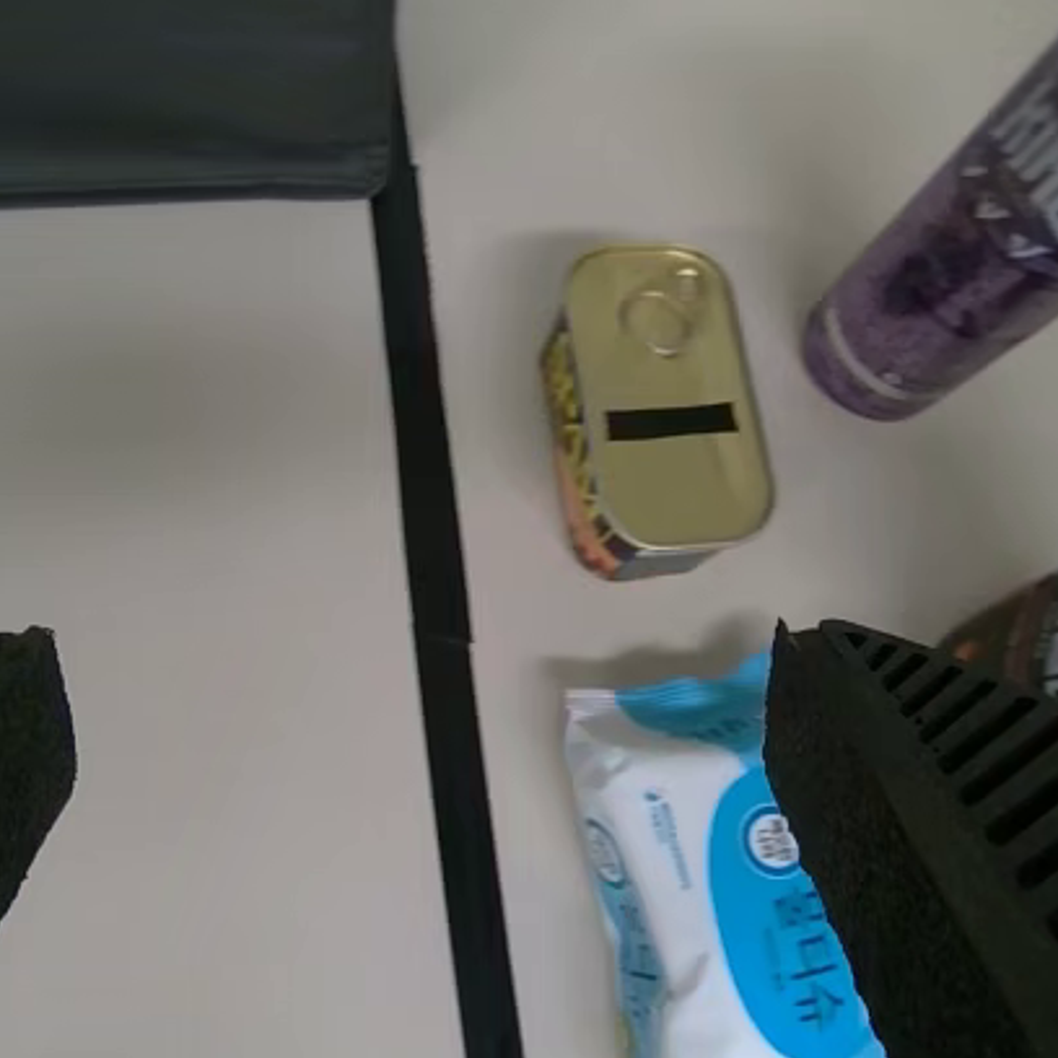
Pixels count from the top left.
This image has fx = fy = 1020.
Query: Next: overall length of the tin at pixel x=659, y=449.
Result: Around 0.106 metres
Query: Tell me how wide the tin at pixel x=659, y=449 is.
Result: Around 0.063 metres
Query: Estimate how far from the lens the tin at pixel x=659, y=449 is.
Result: Around 0.312 metres
